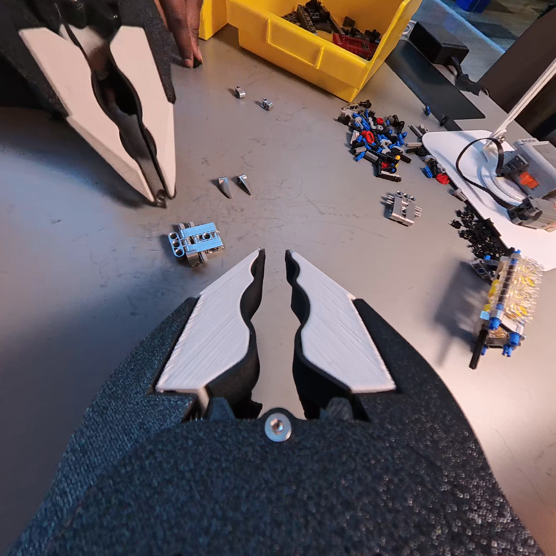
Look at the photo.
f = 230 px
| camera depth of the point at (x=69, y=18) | 0.140 meters |
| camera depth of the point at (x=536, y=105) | 1.712 meters |
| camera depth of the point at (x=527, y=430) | 0.175 meters |
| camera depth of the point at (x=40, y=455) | 0.122 meters |
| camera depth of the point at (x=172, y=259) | 0.183 meters |
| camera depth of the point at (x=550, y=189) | 0.269 meters |
